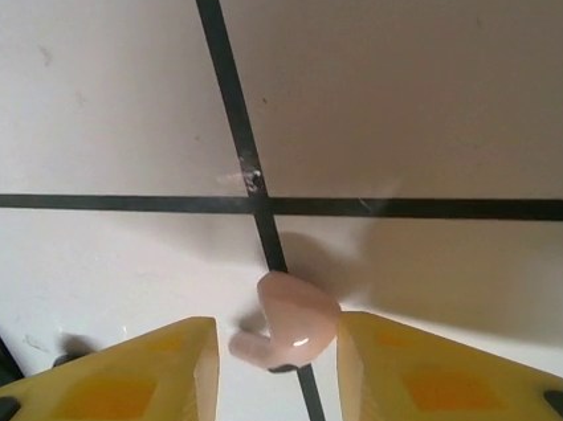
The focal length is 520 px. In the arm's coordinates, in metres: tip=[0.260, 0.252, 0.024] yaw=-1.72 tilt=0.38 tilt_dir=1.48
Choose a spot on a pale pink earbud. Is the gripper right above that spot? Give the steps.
Pale pink earbud: pixel (301, 315)
Where the gripper would land: (287, 320)
Gap right in the picture ≈ 0.003 m
Gap up in the picture ≈ 0.001 m
Picture right, in the arm's axes = (cos(yaw), sin(yaw)) = (cos(-1.72), sin(-1.72)) = (-0.149, -0.989)
Picture up, in the arm's axes = (-sin(yaw), cos(yaw)) = (0.989, -0.149)
Move = gap right · picture right + gap up · picture up = 0.003 · (-0.149, -0.989) + 0.001 · (0.989, -0.149) = (0.001, -0.003) m
Target = tip + move = (0.260, 0.252) + (0.001, -0.003) = (0.261, 0.249) m
Length of the move = √(0.001² + (-0.003)²) = 0.003 m
Lined up (within 0.02 m)? 0.003 < 0.02, so yes
